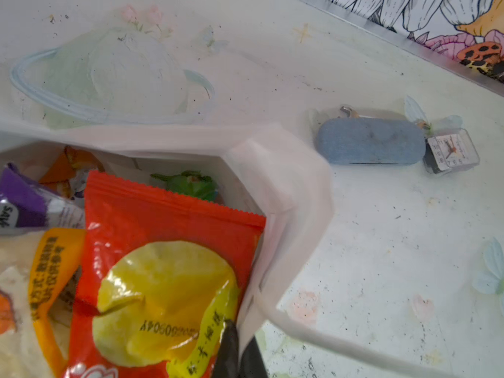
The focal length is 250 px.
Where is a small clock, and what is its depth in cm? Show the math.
Pixel: (450, 153)
Endpoints: (445, 130), (453, 171)
Apparent span = √((453 − 445)² + (171 − 130)²) = 42 px
Physical span ≈ 6.0 cm
Depth = focal length × physical span / apparent span = 250 × 6.0 / 42 = 35.7 cm
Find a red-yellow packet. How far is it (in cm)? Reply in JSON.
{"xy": [147, 301], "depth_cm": 10.5}
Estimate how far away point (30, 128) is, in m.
0.334
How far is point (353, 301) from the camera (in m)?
0.348
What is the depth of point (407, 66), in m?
0.412
